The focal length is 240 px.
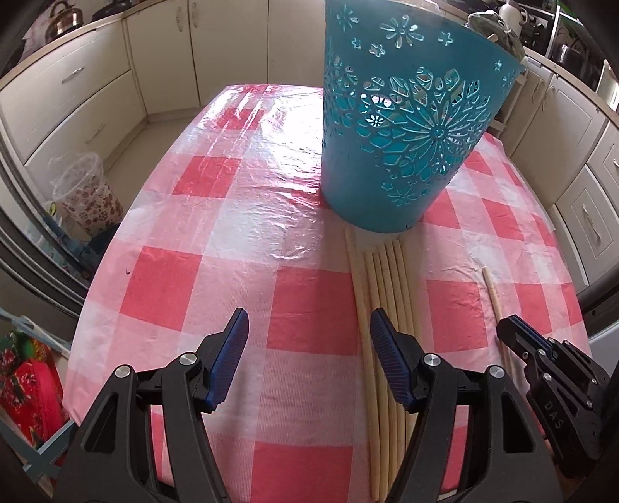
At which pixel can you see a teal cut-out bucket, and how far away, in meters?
(406,135), 0.105 meters

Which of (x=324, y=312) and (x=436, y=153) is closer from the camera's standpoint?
(x=436, y=153)

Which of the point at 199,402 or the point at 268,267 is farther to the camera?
the point at 268,267

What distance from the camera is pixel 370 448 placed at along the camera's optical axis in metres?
0.10

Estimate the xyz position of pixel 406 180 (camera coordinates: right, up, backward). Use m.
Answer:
(0.060, 0.043, -0.132)

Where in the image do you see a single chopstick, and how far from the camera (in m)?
(493,293), 0.159 m

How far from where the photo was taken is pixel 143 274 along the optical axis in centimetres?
14.3

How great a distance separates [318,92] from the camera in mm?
324

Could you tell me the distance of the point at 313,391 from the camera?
118 millimetres

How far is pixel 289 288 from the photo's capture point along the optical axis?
0.500 feet

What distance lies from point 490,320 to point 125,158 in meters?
1.42

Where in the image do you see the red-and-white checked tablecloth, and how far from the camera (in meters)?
(217, 279), 0.151 meters

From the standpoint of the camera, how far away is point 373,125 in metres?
0.11

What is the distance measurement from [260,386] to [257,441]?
0.113 ft

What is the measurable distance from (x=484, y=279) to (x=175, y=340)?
244 mm

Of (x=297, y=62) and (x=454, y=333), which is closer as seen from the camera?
(x=454, y=333)

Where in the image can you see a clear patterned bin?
(87,193)

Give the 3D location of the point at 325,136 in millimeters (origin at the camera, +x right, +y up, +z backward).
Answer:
(13, 82, -155)

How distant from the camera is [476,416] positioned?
0.05 meters

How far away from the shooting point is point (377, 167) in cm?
13.1
